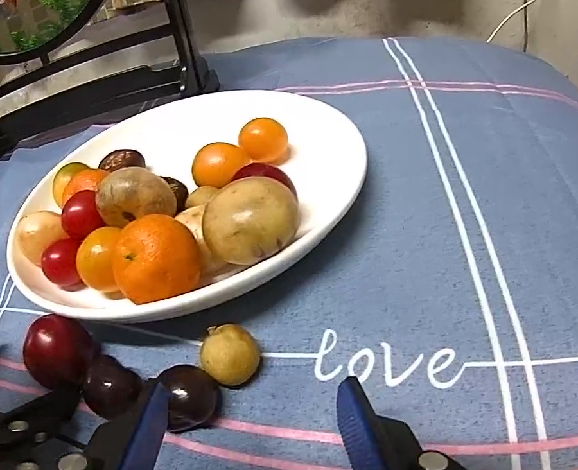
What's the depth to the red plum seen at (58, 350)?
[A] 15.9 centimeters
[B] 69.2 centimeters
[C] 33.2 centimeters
A
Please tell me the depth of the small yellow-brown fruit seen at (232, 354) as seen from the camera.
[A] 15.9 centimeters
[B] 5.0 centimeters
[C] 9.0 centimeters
A
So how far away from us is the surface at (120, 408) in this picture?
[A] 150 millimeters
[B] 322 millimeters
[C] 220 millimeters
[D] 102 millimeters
A
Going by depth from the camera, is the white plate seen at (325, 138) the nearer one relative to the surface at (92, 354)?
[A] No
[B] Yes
A
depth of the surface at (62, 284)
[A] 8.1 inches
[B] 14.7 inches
A
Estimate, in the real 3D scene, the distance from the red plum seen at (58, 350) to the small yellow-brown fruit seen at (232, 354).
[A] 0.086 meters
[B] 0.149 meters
A
